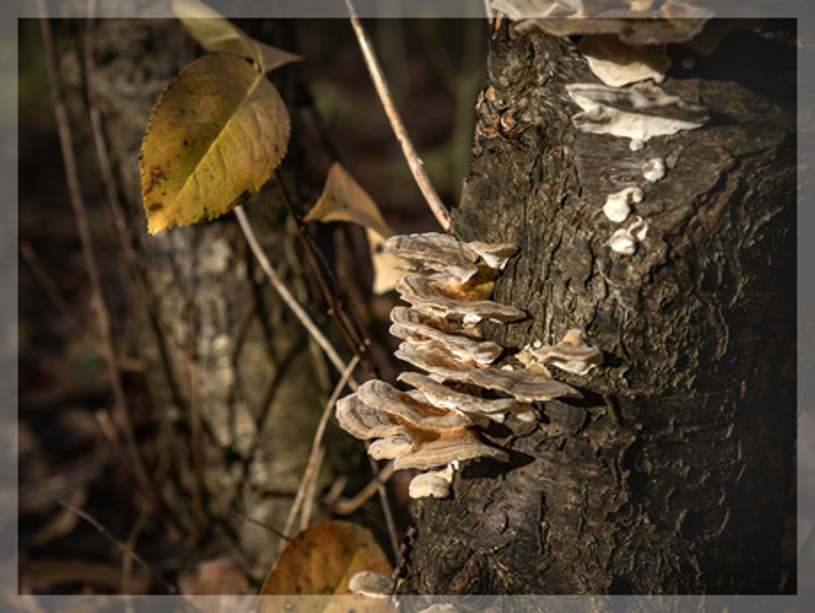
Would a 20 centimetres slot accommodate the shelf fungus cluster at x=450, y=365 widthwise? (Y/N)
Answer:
Y
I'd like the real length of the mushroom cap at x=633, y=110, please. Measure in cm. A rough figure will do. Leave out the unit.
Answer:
4
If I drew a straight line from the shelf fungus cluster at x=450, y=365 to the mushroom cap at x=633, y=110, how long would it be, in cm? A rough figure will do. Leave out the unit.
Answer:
10
